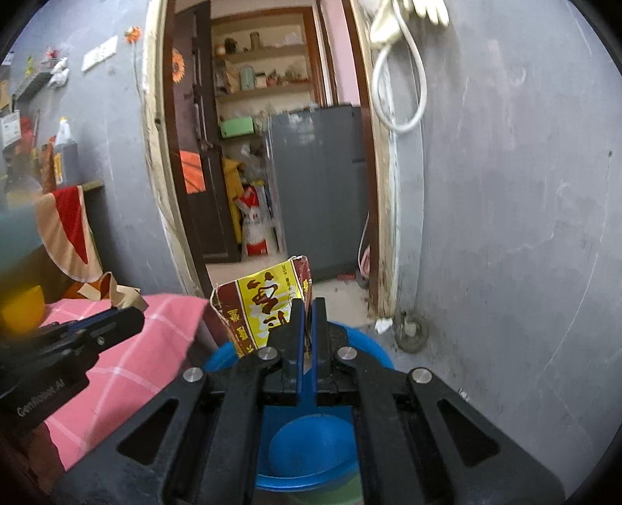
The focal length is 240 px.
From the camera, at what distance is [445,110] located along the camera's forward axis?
48.4cm

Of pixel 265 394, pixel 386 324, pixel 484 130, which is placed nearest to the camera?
pixel 265 394

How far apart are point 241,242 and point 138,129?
118.0 centimetres

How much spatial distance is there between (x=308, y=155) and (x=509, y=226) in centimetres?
83.6

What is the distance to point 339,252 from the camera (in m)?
1.188

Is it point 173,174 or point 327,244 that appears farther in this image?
point 327,244

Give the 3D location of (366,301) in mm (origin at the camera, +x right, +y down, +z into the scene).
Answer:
(276, 250, 1057)

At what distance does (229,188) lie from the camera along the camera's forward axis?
4.969ft

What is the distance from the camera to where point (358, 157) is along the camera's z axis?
103.5cm

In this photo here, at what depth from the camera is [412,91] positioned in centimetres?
58.2

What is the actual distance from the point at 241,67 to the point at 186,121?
0.780 meters

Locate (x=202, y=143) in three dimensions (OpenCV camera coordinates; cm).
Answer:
(-64.9, -64.2, 128.8)

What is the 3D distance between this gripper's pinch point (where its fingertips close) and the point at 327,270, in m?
1.098

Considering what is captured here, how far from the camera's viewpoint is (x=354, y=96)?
1.198m

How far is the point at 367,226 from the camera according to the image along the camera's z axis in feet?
3.721

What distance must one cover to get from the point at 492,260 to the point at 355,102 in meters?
1.179

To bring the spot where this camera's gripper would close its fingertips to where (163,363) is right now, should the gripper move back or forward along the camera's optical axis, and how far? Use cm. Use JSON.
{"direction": "forward", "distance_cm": 8.1}

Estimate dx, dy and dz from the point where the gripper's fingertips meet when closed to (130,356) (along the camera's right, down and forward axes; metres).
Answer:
(-0.199, 0.087, 0.063)

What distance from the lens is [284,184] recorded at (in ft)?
3.347

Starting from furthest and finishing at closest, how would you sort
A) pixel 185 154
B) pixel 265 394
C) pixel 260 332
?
pixel 185 154, pixel 260 332, pixel 265 394

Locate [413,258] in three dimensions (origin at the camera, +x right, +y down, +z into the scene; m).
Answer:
(0.387, 0.042, 0.802)

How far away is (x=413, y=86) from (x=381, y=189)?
375mm

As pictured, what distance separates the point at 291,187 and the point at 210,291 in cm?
56.0

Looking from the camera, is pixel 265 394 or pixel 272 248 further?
pixel 272 248

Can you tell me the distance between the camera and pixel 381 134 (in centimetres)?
65.1

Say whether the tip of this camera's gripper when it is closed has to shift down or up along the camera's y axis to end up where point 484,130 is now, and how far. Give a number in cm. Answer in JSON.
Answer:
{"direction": "up", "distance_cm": 29.7}

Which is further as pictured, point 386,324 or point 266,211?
point 266,211
